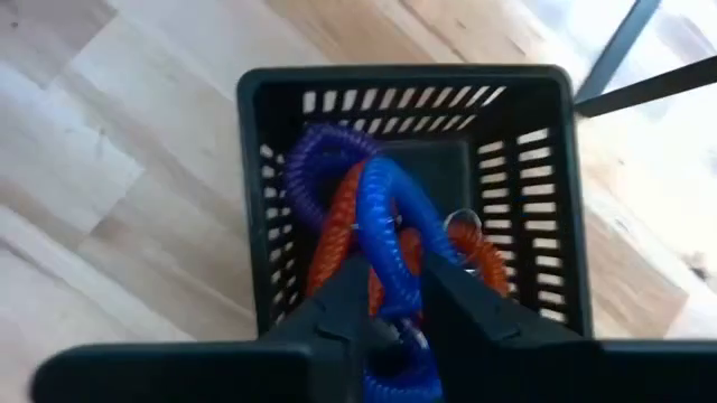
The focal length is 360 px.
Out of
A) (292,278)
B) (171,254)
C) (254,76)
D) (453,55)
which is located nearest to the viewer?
(254,76)

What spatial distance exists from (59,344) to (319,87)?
14.6 centimetres

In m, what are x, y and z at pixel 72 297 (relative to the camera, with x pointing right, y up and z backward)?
(-0.120, -0.039, -0.146)

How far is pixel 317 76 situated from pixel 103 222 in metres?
0.11

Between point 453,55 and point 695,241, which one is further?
point 695,241

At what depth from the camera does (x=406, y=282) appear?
0.355 feet

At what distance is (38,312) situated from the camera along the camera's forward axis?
14.3 centimetres

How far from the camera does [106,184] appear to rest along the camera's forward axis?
149 millimetres

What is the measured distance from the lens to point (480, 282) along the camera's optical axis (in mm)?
82

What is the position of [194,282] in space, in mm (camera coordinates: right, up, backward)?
(-74, -35, -154)

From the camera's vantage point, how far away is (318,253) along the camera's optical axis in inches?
4.78

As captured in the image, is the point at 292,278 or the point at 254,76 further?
the point at 292,278

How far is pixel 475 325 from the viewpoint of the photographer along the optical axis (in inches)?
2.58

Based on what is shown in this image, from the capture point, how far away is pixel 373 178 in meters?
0.12

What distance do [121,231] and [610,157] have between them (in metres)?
0.24

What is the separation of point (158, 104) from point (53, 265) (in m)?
0.08

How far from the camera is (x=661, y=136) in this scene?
201 millimetres
